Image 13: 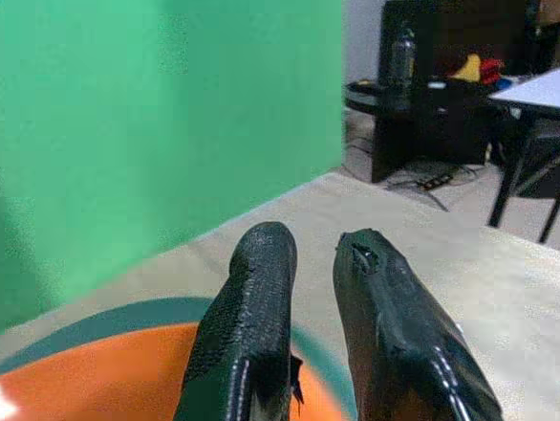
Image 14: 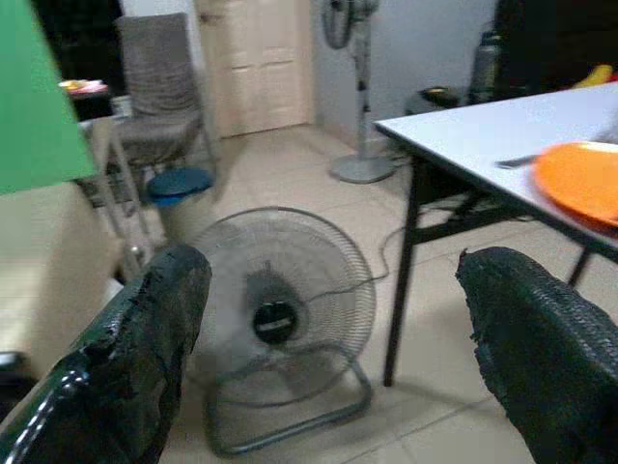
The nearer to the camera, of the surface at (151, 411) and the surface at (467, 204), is the surface at (151, 411).
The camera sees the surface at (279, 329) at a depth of 780 mm.
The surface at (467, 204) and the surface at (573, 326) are 741 mm apart.
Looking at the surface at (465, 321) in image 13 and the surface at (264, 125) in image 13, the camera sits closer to the surface at (465, 321) in image 13.
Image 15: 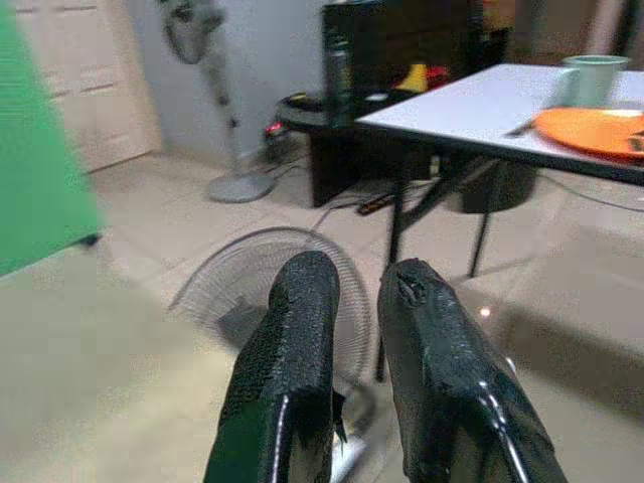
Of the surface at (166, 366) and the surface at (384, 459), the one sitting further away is the surface at (384, 459).
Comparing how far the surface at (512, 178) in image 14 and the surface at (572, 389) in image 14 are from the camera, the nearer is the surface at (572, 389) in image 14.
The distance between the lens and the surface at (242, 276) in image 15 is 782 mm.
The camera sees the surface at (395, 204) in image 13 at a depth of 450 mm.
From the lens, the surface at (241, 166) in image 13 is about 426 mm away.
